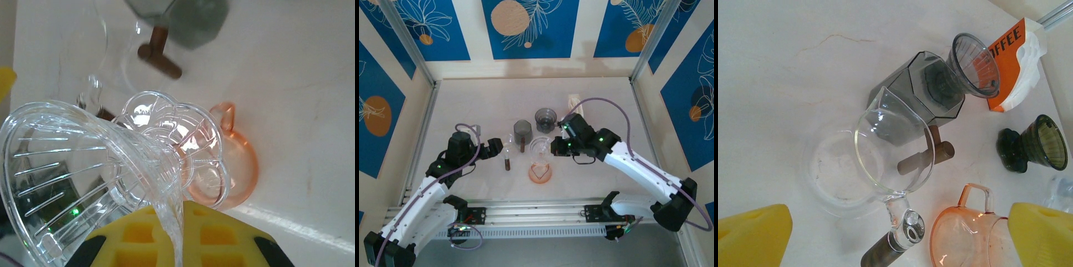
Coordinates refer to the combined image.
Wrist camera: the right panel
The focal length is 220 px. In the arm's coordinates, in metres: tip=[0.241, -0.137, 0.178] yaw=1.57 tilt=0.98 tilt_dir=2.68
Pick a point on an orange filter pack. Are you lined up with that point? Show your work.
Orange filter pack: pixel (1020, 62)
Spot straight below the gripper: (810, 218)
Gap right in the picture ≈ 0.309 m
Gap up in the picture ≈ 0.265 m
Picture right, in the arm's axes = (cos(yaw), sin(yaw)) = (cos(1.57), sin(1.57)) = (0.001, 1.000)
Picture up, in the arm's axes = (-sin(yaw), cos(yaw)) = (-1.000, 0.001)
Move = gap right × picture right + gap up × picture up = 0.309 × (0.001, 1.000) + 0.265 × (-1.000, 0.001) = (-0.265, 0.309) m
Goal = tip + move = (0.241, -0.137) + (-0.265, 0.309) = (-0.024, 0.172) m
Distance to move = √((-0.265)² + 0.309²) = 0.407 m
Lined up (within 0.02 m)? 0.407 ≥ 0.02, so no
